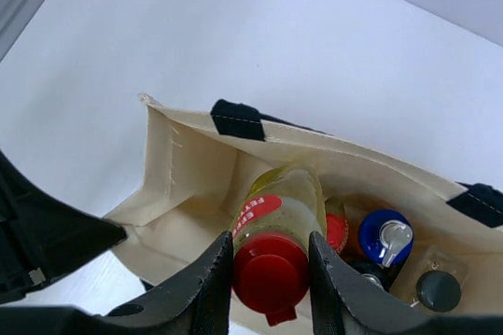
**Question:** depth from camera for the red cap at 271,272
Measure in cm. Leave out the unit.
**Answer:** 12.7

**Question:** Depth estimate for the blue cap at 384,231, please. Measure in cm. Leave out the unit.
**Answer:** 34.1

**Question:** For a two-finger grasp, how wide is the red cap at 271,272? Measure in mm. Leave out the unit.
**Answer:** 28

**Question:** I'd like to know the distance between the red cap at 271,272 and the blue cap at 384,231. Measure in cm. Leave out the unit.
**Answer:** 23.7

